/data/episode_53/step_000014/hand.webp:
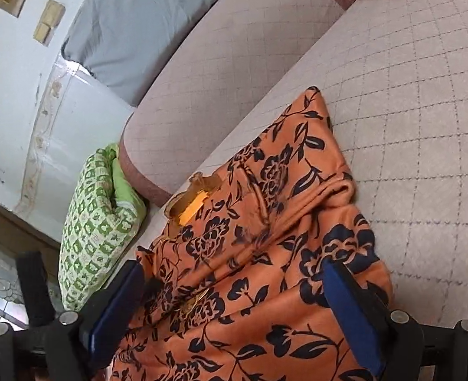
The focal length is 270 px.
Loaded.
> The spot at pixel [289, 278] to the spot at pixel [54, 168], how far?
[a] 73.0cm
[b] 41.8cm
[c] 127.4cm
c
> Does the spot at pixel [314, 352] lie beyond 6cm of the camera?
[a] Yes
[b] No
a
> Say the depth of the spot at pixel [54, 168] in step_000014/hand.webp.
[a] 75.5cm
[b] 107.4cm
b
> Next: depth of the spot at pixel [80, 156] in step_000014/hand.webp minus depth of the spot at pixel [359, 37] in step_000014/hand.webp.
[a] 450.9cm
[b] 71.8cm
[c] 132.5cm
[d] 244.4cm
b
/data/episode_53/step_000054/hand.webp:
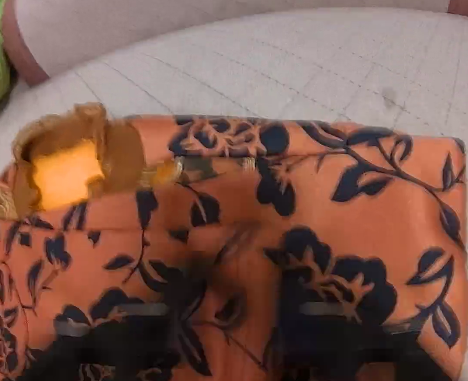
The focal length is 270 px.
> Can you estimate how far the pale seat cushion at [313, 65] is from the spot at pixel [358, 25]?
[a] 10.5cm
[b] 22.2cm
a
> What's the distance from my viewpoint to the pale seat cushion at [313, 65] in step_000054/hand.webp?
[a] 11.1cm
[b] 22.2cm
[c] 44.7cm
b
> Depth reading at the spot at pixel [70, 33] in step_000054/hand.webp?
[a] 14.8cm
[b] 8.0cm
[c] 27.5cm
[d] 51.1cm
c
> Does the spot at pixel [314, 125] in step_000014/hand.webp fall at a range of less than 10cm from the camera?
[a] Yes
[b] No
b
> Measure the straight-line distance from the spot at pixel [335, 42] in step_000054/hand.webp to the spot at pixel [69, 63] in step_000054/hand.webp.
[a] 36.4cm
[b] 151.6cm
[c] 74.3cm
a
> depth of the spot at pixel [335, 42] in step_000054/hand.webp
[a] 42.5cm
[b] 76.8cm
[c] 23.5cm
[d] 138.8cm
c
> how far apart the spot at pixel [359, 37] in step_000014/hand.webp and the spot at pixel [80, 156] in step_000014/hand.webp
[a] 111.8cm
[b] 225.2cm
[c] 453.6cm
a
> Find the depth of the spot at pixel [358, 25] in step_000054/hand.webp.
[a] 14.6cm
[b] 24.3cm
b
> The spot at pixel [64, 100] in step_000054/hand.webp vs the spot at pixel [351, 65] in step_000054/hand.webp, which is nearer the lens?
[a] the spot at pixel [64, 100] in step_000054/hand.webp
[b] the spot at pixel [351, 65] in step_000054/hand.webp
b
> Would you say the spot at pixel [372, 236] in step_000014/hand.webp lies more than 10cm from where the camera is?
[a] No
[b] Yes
b
